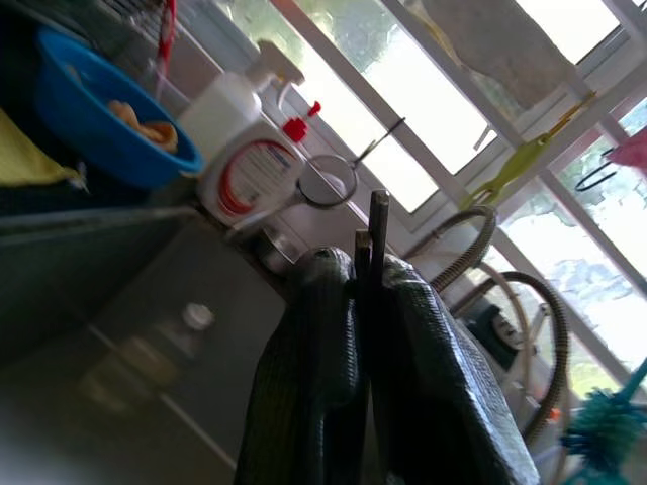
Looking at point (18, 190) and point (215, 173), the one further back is point (215, 173).
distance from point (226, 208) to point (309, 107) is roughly 16.0 cm
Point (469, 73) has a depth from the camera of 52.9 cm.
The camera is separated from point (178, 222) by 46.4 cm.
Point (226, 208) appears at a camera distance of 48.5 cm.
